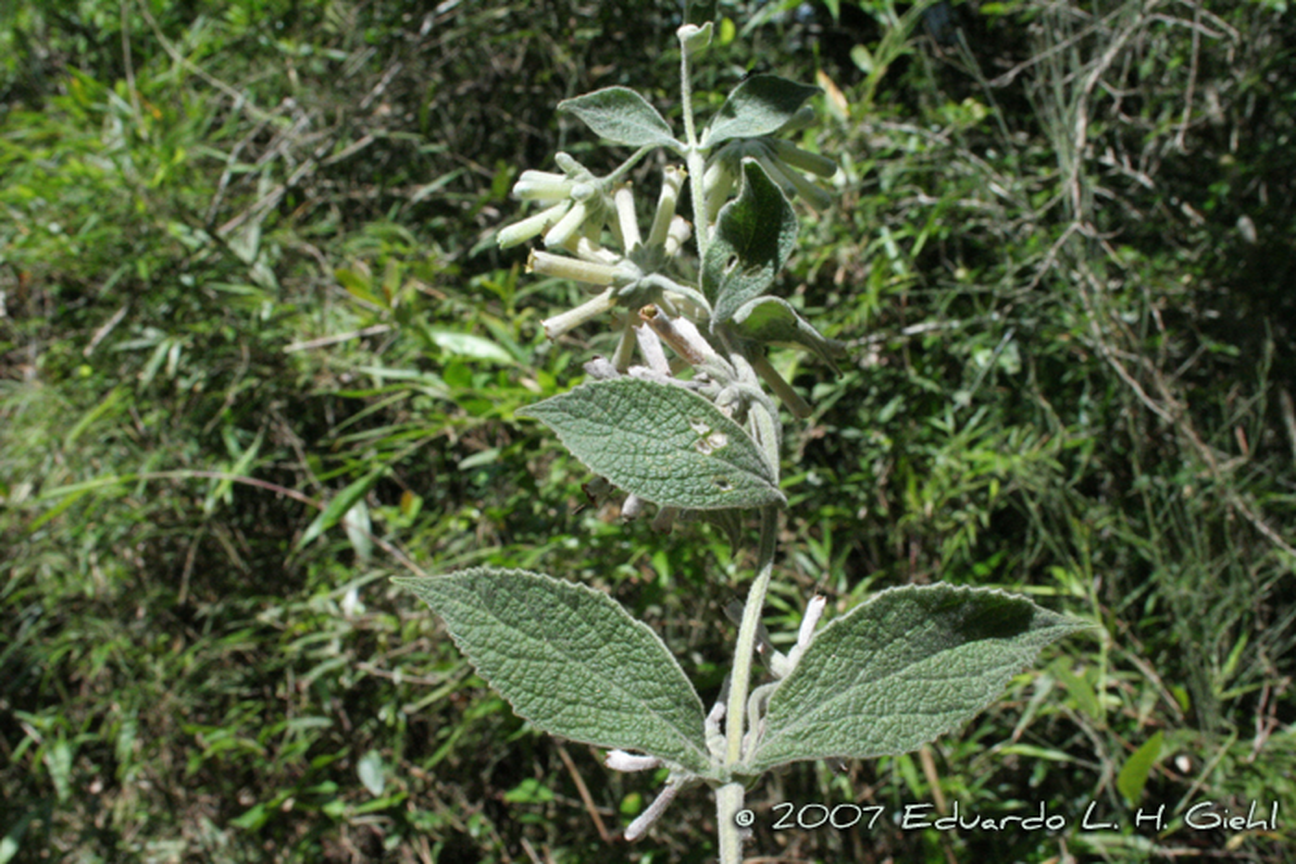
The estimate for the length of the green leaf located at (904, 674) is 7cm.
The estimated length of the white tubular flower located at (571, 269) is 2cm.
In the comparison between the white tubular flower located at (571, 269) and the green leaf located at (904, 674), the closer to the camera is the green leaf.
